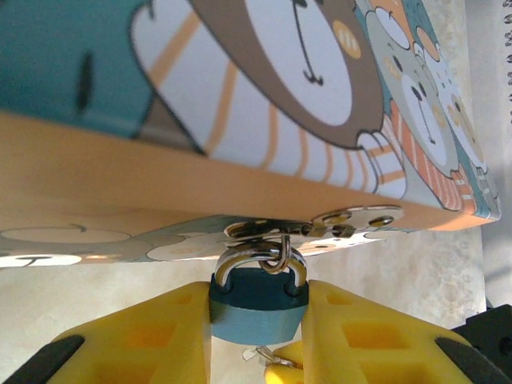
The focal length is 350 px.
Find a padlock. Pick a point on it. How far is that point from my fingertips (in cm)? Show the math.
Where the fingertips would meet: at (258, 300), depth ≈ 9.4 cm
Padlock: at (257, 307), depth ≈ 8.2 cm
Ahead = object depth - fingertip depth = 8.2 - 9.4 = -1.2 cm
Right of the fingertips ≈ 0.0 cm
Down from the fingertips ≈ -0.3 cm
Distance = sqrt(ahead^2 + right^2 + down^2) = sqrt((-1.2)^2 + 0.0^2 + (-0.3)^2) = 1.2 cm
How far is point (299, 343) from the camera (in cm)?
13.4
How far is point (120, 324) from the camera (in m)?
0.069
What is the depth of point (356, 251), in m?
0.256
